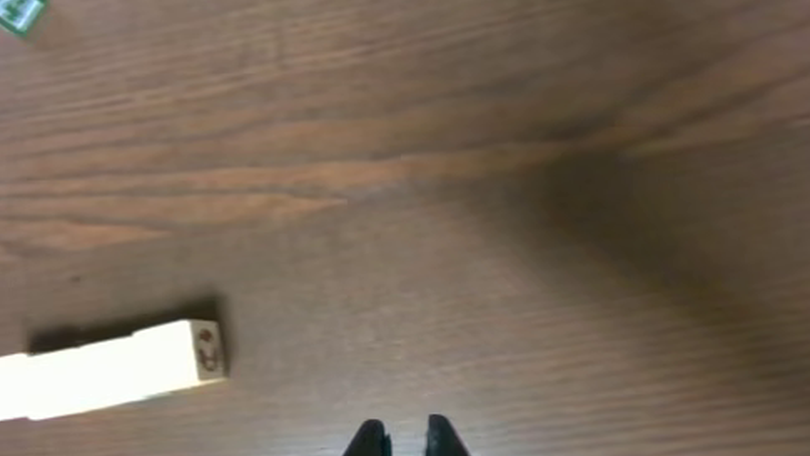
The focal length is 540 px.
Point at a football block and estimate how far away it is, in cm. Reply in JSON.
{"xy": [94, 376], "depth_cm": 26.1}
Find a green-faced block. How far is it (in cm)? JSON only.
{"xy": [17, 2], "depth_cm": 32.5}
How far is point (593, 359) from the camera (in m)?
0.252
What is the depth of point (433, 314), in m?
0.268
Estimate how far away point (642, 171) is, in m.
0.262
